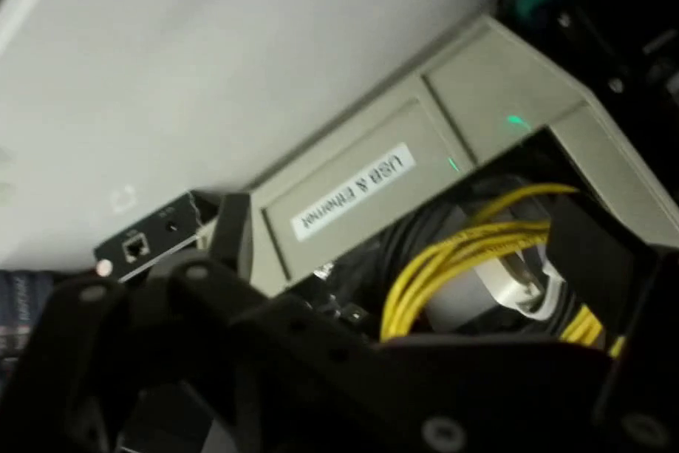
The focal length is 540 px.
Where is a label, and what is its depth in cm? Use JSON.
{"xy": [394, 164], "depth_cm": 24.0}
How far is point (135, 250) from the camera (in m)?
0.316
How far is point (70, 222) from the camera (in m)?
0.305
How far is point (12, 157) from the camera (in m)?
0.248
